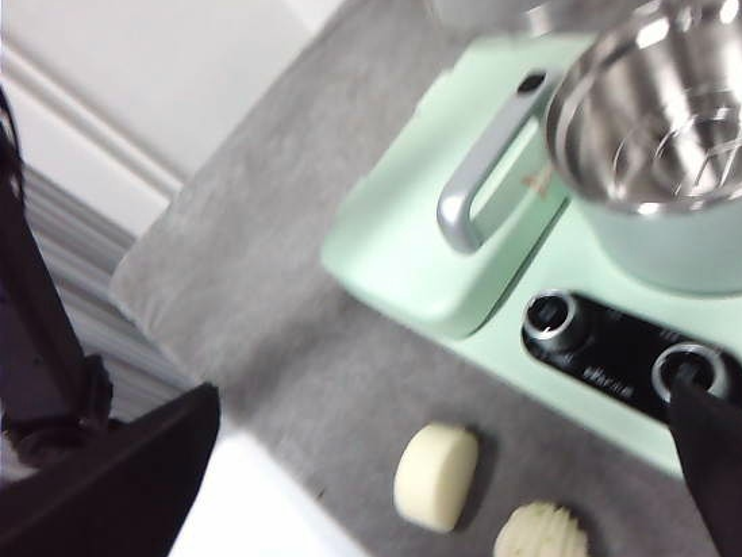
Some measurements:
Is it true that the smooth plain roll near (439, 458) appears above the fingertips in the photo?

no

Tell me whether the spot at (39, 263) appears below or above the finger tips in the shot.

above

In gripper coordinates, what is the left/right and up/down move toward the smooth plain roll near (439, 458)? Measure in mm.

left by 3 mm; down by 185 mm

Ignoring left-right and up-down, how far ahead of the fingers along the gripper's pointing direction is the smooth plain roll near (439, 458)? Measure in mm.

205 mm

